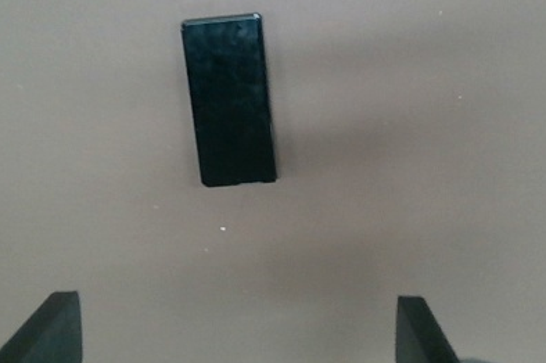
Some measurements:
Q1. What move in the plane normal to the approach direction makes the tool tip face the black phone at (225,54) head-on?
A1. Jog 3.4 cm left and 7.5 cm up.

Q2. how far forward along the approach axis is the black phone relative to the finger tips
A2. Looks like 32.6 cm.

